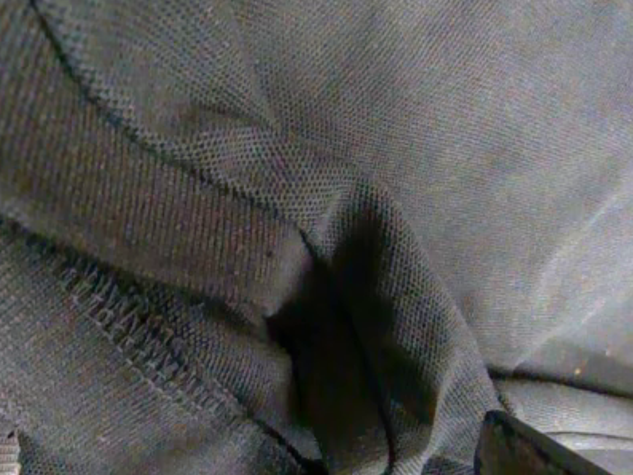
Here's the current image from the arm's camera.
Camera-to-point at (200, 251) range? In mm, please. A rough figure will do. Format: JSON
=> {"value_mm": 94}
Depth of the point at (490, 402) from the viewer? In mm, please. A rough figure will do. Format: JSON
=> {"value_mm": 139}
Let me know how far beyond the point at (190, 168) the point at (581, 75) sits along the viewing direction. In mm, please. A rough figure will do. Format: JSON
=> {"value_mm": 50}
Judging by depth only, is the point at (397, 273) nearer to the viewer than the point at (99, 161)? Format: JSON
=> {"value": false}
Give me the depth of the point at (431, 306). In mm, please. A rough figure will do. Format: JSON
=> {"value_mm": 121}
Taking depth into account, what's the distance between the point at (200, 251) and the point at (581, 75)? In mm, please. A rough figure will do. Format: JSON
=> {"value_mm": 108}
